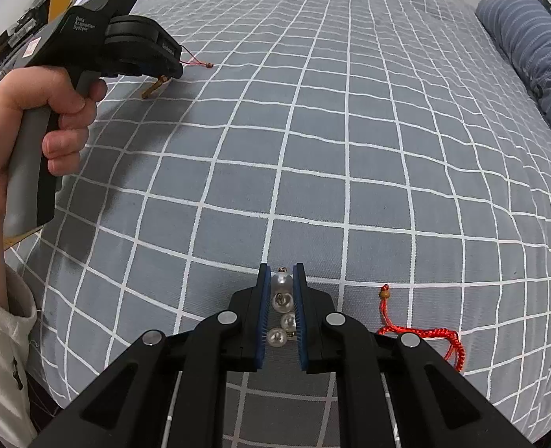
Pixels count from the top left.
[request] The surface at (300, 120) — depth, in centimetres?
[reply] 19.1 centimetres from the camera.
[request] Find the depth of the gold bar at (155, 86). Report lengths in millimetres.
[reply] Around 211 millimetres.
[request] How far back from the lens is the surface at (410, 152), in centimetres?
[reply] Looks like 17.8 centimetres.
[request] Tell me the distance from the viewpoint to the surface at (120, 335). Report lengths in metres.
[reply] 0.131 metres from the camera.
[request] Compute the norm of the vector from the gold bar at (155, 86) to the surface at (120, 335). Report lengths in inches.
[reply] Approximately 9.5 inches.
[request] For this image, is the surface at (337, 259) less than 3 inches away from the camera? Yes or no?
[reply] No
